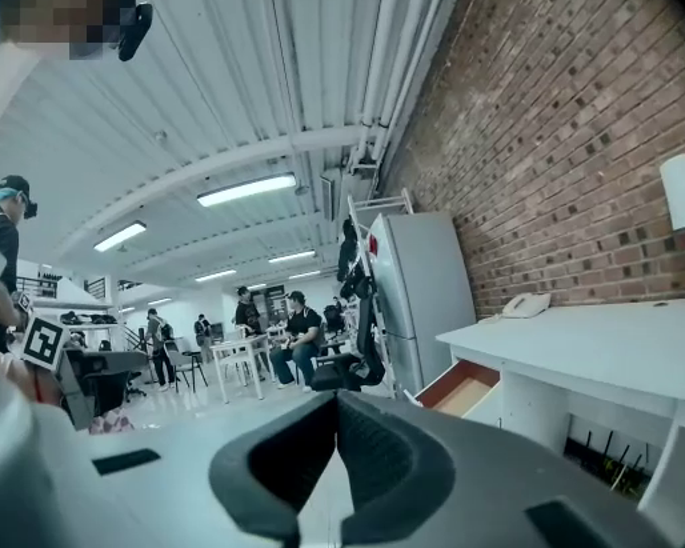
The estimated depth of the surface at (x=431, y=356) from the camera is 1.16 m.
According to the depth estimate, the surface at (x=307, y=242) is 4.50 m from the camera.
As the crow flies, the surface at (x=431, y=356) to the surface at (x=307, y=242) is 3.82 m.
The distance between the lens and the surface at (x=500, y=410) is 0.48 m.
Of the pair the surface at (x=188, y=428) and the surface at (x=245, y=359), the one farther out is the surface at (x=245, y=359).
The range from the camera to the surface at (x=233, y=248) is 3.92 m.
